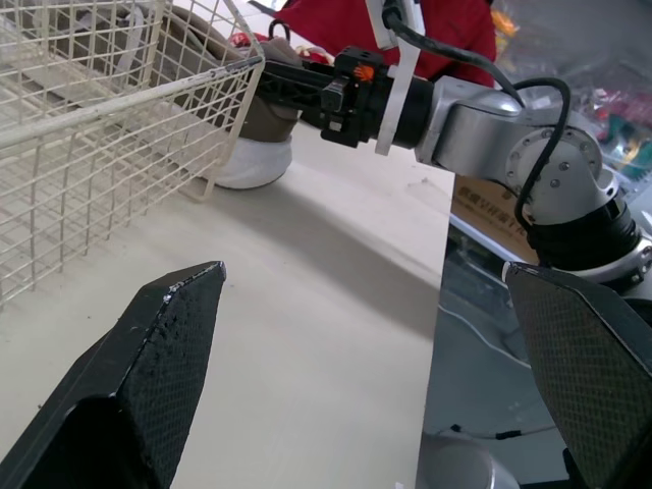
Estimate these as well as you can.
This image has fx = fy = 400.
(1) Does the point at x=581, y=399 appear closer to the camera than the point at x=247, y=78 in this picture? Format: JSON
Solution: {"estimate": true}
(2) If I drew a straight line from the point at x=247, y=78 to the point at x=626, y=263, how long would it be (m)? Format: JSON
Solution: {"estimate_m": 0.262}
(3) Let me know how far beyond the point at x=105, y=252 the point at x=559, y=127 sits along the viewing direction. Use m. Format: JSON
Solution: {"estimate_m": 0.031}
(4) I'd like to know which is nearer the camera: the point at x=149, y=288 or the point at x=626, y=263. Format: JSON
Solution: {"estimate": "point at x=149, y=288"}
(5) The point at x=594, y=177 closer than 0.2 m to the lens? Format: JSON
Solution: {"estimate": false}
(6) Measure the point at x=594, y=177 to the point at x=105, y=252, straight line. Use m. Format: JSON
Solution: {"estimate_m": 0.279}
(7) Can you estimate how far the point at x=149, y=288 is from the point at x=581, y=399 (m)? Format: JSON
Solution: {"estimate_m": 0.081}
